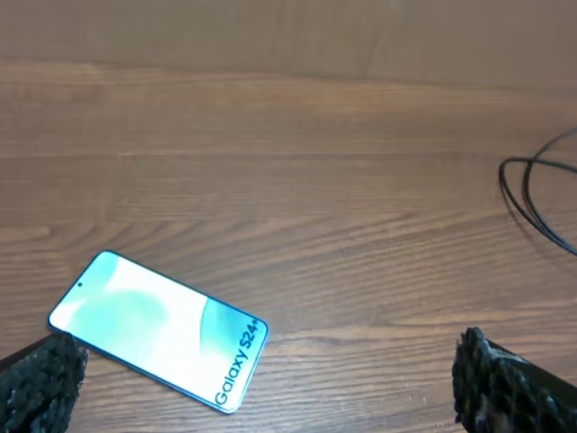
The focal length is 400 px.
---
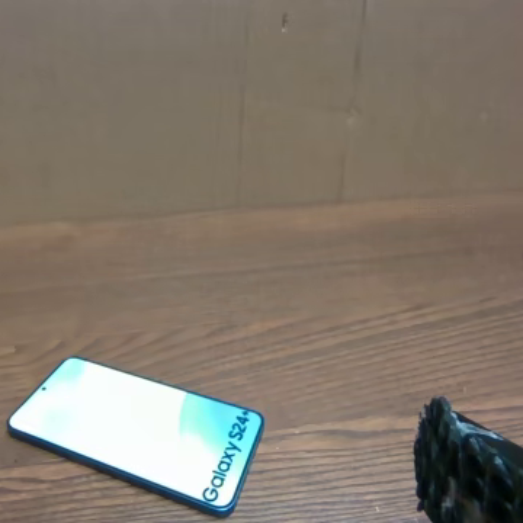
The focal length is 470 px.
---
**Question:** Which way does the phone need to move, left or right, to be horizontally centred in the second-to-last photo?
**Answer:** right

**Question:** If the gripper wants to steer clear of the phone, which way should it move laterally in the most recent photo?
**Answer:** right

